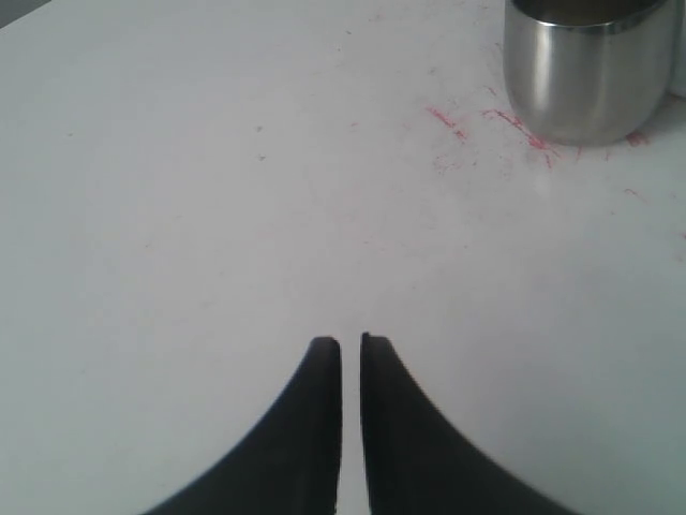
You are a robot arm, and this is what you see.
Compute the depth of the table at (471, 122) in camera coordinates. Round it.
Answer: Maybe 0.41 m.
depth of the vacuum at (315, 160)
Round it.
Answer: I'd need a view that shows the vacuum, and this one doesn't.
